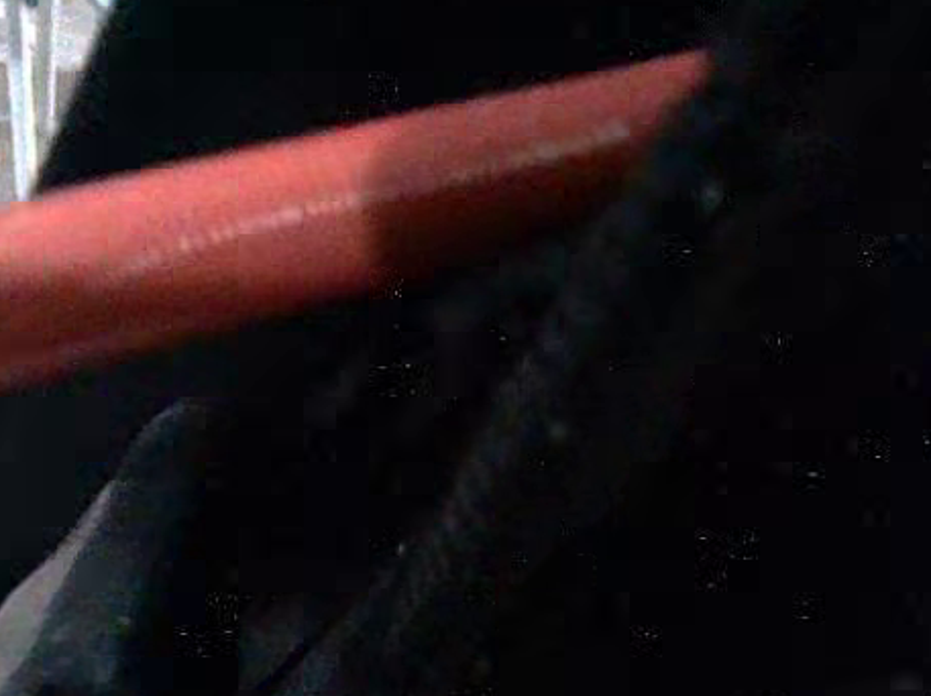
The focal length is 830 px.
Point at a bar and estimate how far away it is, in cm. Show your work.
Location: (227, 247)
Edges: (189, 162), (229, 328)
Span in the image = √((229 - 189)² + (328 - 162)²) = 171 px
True span ≈ 1.4 cm
Depth = focal length × true span / span in the image = 830 × 1.4 / 171 = 6.8 cm
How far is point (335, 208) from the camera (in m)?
0.063
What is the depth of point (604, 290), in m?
0.072
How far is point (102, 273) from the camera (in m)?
0.061
